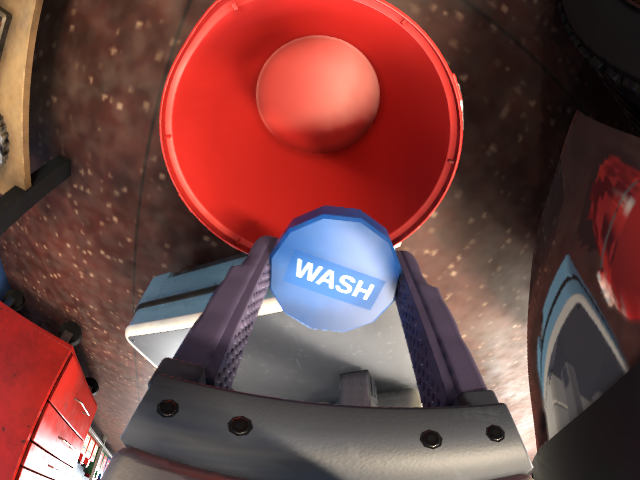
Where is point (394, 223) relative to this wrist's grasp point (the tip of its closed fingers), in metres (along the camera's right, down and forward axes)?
(0.072, -0.027, 0.162)

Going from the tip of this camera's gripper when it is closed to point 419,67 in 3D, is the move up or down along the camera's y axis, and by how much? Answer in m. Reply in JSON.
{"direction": "up", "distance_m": 0.175}

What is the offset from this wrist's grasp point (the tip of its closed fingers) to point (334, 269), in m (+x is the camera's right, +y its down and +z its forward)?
(-0.001, 0.004, -0.027)

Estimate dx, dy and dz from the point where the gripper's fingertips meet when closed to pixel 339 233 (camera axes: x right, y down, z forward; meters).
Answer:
(0.000, -0.012, -0.033)

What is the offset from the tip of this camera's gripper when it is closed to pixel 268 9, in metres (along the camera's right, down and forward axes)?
(-0.054, -0.215, 0.056)

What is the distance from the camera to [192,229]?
635 millimetres

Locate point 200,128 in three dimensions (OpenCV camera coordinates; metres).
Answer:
(-0.133, -0.124, 0.316)

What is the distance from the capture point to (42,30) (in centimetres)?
35.1

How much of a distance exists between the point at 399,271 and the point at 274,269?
58mm

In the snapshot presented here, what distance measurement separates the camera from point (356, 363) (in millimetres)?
527

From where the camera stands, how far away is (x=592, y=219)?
8.34 inches

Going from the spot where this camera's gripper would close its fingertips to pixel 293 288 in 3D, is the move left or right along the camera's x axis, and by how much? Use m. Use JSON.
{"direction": "left", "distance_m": 0.021}

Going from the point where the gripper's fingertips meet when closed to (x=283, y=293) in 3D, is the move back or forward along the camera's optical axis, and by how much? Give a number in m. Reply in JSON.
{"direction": "back", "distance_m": 0.020}

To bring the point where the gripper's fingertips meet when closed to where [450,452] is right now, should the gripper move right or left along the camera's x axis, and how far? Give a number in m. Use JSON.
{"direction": "right", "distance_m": 0.017}

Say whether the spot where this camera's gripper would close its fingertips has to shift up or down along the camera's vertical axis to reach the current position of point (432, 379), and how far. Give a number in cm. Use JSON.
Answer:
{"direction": "down", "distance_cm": 3.3}

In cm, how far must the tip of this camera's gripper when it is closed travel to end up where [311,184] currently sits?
30.1

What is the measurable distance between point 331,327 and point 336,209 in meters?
0.06

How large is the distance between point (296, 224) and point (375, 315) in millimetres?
59

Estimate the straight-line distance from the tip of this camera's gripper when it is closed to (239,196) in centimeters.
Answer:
23.5

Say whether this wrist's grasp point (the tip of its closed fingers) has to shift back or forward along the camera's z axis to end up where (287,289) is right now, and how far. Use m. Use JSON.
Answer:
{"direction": "back", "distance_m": 0.021}
